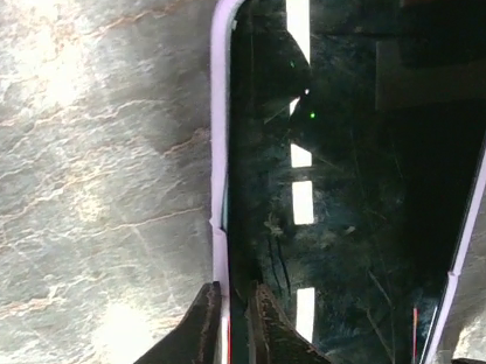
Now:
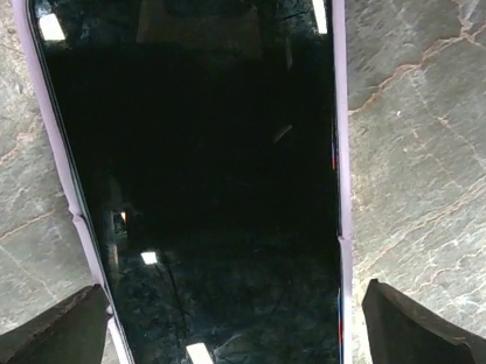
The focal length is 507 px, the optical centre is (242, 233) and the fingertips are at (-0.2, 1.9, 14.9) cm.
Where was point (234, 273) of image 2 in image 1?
[346, 295]
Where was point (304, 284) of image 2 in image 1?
[406, 310]
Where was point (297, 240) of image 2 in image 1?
[411, 271]
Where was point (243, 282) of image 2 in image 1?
[353, 304]
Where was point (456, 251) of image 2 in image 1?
out of view
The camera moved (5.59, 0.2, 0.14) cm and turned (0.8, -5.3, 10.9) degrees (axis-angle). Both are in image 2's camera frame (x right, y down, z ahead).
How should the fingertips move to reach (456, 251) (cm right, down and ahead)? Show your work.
Same point in image 1: out of view, so can't triangulate
Estimated depth ≈ 17.2 cm
Right of the camera = (x − centre x) × depth / focal length = (456 − 242) × 17.2 / 507 = 7.3 cm
Down from the camera = (y − centre y) × depth / focal length = (251 − 233) × 17.2 / 507 = 0.6 cm
Offset = (right, down, depth) − fingertips = (7.3, 0.6, 17.2) − (-0.2, 1.9, 14.9) = (7.5, -1.3, 2.3) cm
Would closing now pinch that exact spot? no
